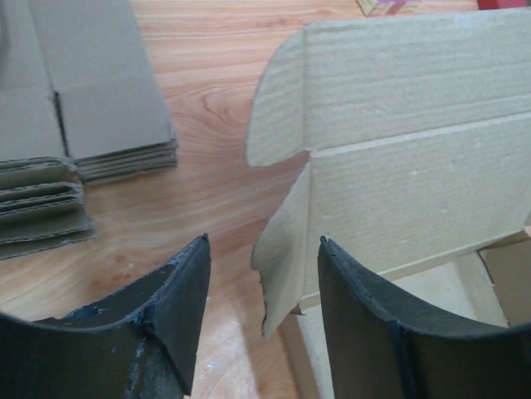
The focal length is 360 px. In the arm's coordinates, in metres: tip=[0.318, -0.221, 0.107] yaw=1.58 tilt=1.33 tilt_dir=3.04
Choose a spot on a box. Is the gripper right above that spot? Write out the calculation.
Box: at (448, 129)
Going straight down, the gripper lands at: (264, 244)
Gap right in the picture ~ 0.079 m
Gap up in the picture ~ 0.056 m
Picture right, in the arm's axes = (cos(yaw), sin(yaw)) = (cos(1.58), sin(1.58)) = (-0.009, 1.000)
Picture up, in the arm's axes = (-sin(yaw), cos(yaw)) = (-1.000, -0.009)
Move = gap right * picture right + gap up * picture up = 0.079 * (-0.009, 1.000) + 0.056 * (-1.000, -0.009) = (-0.057, 0.078) m
Goal = tip + move = (0.318, -0.221) + (-0.057, 0.078) = (0.261, -0.143) m
Distance to move = sqrt((-0.057)**2 + 0.078**2) = 0.097 m
Lined up (within 0.02 m)? 0.097 >= 0.02, so no
